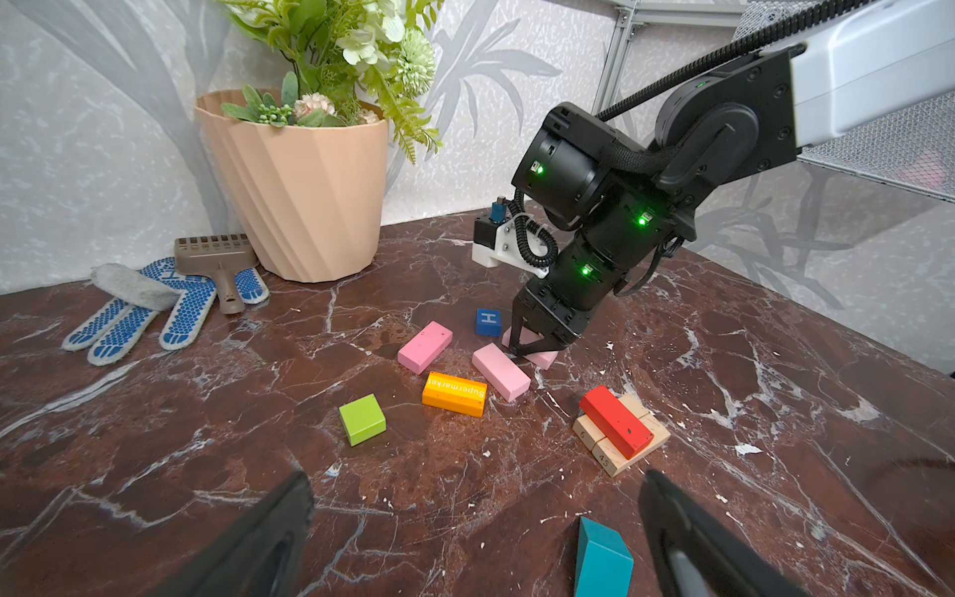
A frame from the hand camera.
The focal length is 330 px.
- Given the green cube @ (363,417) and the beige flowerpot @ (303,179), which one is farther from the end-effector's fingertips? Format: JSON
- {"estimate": "beige flowerpot"}
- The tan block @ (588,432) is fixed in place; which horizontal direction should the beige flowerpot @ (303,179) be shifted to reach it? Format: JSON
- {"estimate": "right"}
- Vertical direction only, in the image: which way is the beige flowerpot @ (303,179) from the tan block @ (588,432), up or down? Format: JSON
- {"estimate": "up"}
